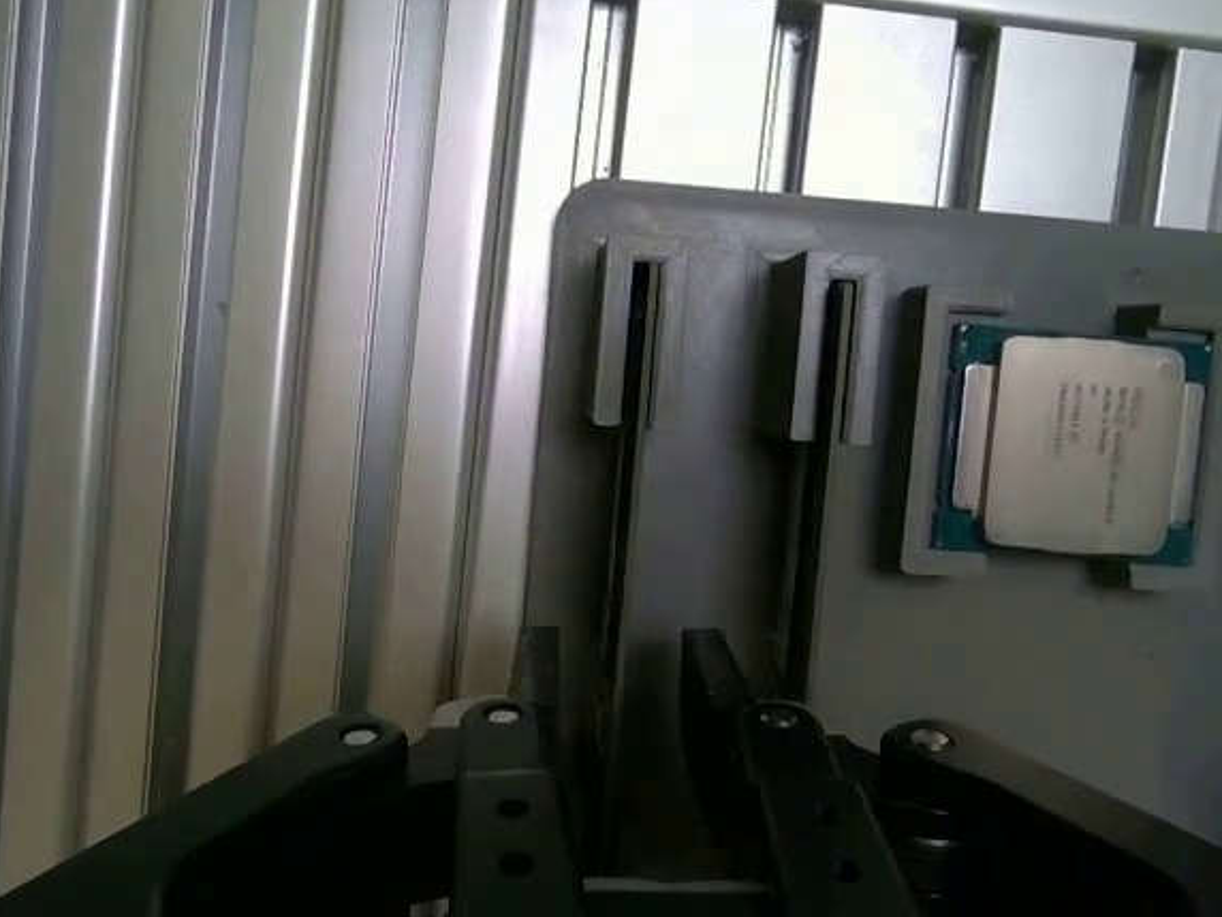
[request] Hey, how wide's the square silver processor at (x=1084, y=409)? (Unit: centimetres)
[reply] 3.8 cm
[request] From the camera, how far is the square silver processor at (x=1084, y=409)? (Unit: centimetres)
[reply] 16.3 cm
